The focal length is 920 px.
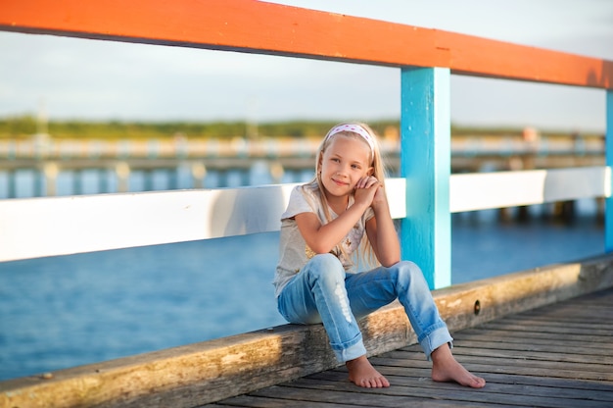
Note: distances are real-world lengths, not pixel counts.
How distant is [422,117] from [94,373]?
5.85 ft

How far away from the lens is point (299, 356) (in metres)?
2.74

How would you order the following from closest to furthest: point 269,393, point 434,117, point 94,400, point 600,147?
1. point 94,400
2. point 269,393
3. point 434,117
4. point 600,147

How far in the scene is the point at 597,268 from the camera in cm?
459

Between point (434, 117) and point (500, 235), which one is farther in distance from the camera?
point (500, 235)

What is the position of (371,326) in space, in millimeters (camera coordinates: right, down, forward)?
(213, 399, 3025)

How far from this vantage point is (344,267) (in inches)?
116

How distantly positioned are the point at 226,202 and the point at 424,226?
40.5 inches

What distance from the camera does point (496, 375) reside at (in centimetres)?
279

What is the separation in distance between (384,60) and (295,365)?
1155 mm

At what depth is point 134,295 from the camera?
79.2 ft

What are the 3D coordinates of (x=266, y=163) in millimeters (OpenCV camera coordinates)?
(-2438, -2498, 56750)

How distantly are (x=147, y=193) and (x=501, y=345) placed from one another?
142cm

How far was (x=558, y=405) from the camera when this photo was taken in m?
2.41

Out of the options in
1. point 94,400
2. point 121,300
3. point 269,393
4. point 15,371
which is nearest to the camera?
point 94,400

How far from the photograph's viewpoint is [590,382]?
105 inches

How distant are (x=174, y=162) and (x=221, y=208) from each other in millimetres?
58642

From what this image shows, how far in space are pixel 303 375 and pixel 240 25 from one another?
1.04 m

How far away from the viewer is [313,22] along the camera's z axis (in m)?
2.91

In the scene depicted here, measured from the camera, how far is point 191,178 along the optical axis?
2630 inches

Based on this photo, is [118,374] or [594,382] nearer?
[118,374]

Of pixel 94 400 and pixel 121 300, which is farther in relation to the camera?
pixel 121 300

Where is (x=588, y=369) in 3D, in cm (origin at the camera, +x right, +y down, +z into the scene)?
(87, 51, 286)
